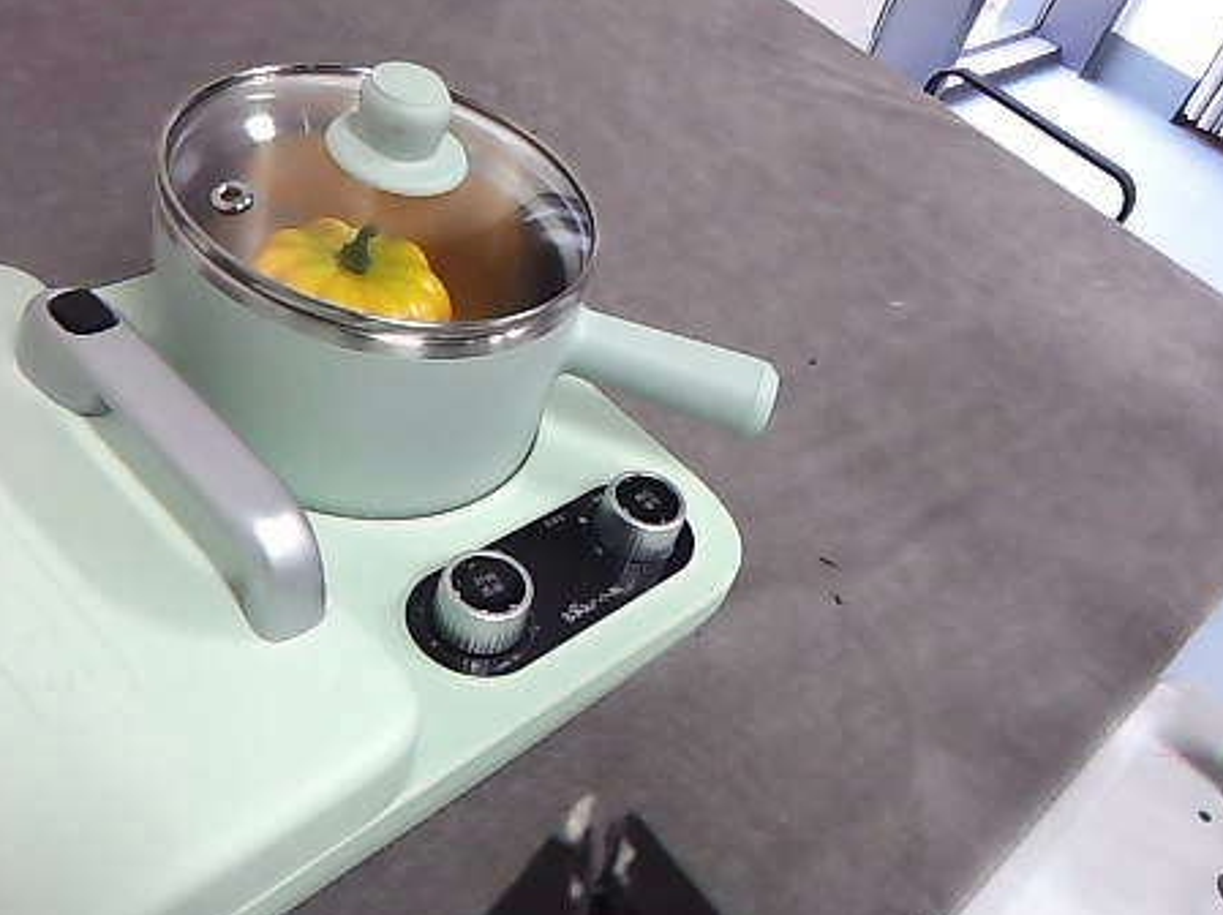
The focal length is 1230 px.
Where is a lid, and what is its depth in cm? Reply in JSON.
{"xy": [358, 200], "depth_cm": 42.5}
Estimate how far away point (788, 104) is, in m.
0.912
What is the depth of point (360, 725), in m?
0.363
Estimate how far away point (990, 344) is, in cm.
76.9
